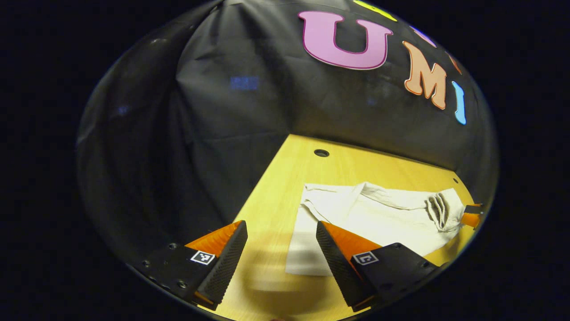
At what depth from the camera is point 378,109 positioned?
38.5 cm

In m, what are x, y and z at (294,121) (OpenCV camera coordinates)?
(0.038, -0.176, 0.507)

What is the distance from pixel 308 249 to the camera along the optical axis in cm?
16.1

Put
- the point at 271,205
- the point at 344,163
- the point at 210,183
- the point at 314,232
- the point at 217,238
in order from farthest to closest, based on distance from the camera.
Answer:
the point at 210,183, the point at 344,163, the point at 271,205, the point at 314,232, the point at 217,238

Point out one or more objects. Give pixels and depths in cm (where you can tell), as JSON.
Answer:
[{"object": "waist", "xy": [438, 209]}, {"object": "trousers", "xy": [379, 219], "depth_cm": 20.7}]

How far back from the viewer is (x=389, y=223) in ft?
0.631

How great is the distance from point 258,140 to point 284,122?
0.129 meters

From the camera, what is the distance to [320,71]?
0.351 m

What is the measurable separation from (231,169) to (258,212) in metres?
0.433

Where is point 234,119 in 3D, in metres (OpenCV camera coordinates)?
(-0.181, -0.180, 0.474)

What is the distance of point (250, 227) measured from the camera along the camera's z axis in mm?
195

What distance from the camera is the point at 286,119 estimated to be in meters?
0.503

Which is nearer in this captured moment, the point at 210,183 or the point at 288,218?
the point at 288,218

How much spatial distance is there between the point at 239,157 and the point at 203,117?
23.9 centimetres

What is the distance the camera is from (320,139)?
54.3cm

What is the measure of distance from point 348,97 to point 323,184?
33.6 cm

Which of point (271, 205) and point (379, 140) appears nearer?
point (271, 205)

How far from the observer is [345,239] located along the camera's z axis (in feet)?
0.318
